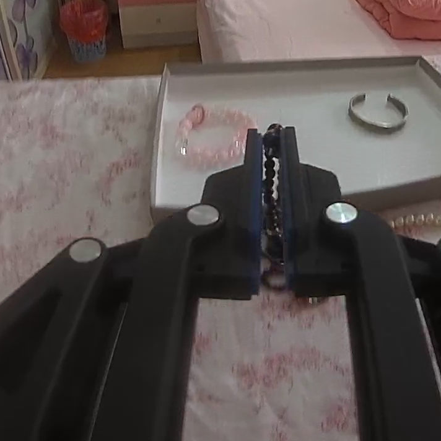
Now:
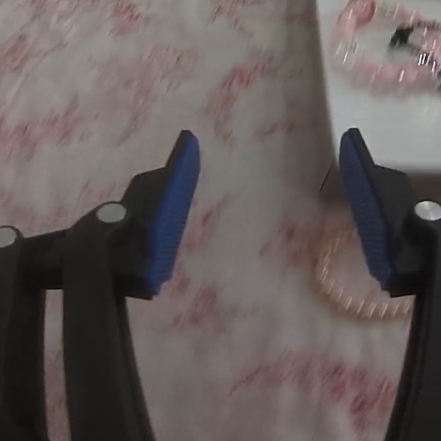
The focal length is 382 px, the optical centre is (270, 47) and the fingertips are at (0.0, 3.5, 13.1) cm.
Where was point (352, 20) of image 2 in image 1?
[188, 124]
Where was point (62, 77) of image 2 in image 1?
[13, 175]
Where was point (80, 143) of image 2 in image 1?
[27, 210]
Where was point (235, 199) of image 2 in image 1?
[110, 233]
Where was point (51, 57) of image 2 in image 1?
[5, 163]
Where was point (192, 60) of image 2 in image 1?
[89, 159]
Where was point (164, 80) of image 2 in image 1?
[73, 173]
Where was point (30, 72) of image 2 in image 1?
out of view
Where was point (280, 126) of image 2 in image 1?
[138, 193]
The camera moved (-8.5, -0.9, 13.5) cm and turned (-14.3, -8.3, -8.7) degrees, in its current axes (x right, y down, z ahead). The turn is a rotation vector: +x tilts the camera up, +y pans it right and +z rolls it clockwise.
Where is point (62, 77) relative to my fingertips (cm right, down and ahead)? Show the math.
Match in image 1: (13, 175)
Lens distortion: too large to triangulate
Depth by eye ≈ 20.5 cm
Right of the camera ≈ -12.5 cm
Down from the camera ≈ 1.8 cm
Offset = (right, down, depth) − fingertips = (-12.5, 1.8, 20.5) − (0.0, 3.5, 13.1) = (-12.5, -1.7, 7.4) cm
Between the fingers? no
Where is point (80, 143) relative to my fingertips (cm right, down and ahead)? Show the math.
Match in image 1: (27, 210)
Lens distortion: too large to triangulate
Depth by eye ≈ 17.5 cm
Right of the camera ≈ -9.8 cm
Down from the camera ≈ 5.0 cm
Offset = (right, down, depth) − fingertips = (-9.8, 5.0, 17.5) − (0.0, 3.5, 13.1) = (-9.8, 1.5, 4.4) cm
Between the fingers? no
